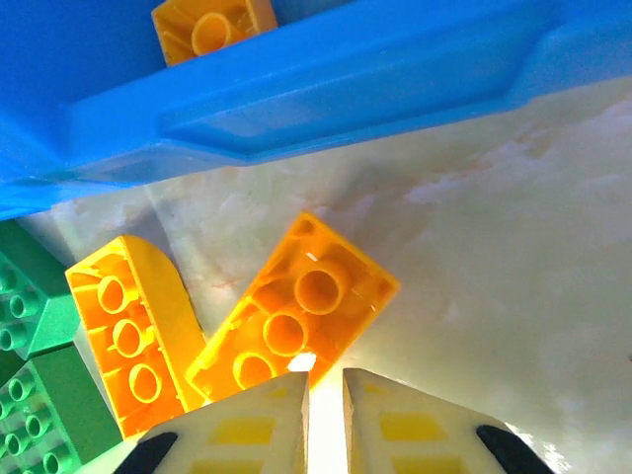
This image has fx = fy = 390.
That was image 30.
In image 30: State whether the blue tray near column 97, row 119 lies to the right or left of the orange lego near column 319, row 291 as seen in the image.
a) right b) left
b)
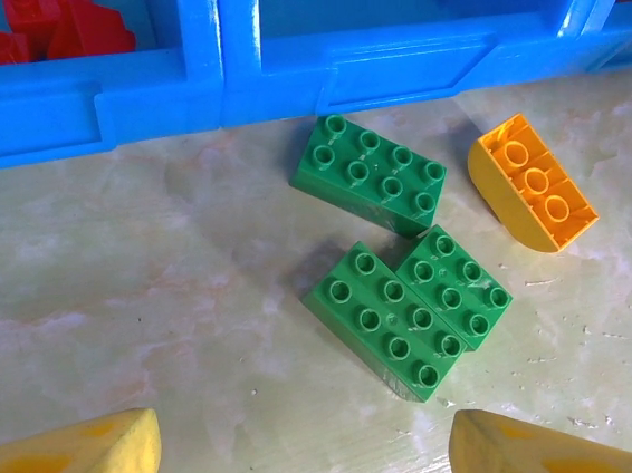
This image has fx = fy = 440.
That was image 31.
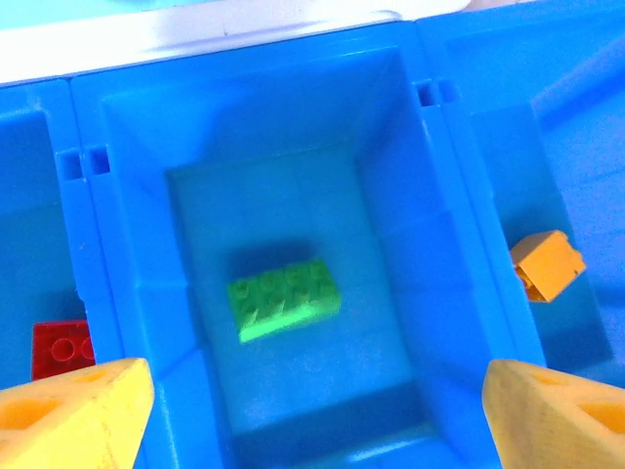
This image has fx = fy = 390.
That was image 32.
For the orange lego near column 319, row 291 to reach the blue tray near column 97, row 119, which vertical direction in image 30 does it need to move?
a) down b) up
b)
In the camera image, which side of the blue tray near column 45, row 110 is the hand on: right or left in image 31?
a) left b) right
b)
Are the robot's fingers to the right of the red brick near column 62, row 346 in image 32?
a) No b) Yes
b)
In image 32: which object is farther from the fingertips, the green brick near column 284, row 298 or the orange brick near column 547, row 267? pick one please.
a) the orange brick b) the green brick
a)
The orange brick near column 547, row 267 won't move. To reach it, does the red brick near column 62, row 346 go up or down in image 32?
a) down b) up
b)
